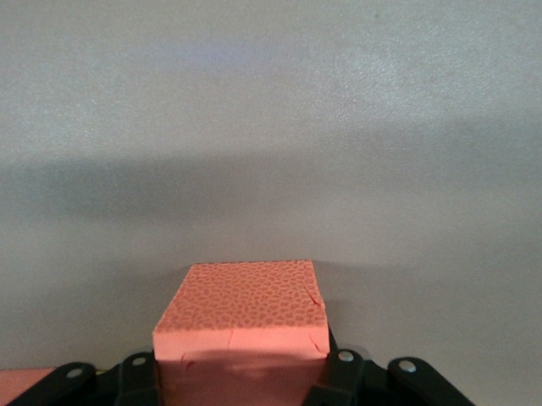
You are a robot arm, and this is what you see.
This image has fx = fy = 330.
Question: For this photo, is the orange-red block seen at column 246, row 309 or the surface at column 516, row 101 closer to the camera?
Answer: orange-red block seen at column 246, row 309

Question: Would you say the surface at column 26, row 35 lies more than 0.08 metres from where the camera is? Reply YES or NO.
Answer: YES

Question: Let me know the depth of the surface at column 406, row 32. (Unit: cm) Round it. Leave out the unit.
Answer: 14

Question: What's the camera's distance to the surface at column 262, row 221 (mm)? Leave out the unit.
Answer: 156

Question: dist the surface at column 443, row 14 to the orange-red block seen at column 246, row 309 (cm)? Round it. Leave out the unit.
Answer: 14

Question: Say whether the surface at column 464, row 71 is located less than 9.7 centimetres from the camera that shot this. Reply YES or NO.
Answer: NO

